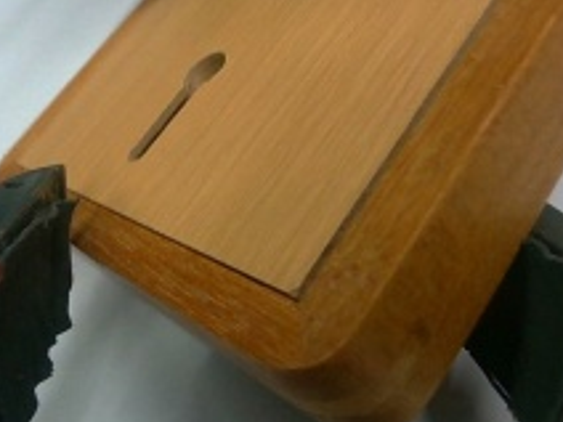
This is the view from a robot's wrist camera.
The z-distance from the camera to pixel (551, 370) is 7 cm.
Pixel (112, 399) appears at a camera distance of 12 cm.
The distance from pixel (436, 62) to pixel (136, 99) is 6 cm.
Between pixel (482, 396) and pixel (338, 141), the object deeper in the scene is pixel (482, 396).
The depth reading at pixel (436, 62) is 7 cm.
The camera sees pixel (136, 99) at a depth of 11 cm.
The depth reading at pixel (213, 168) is 8 cm.
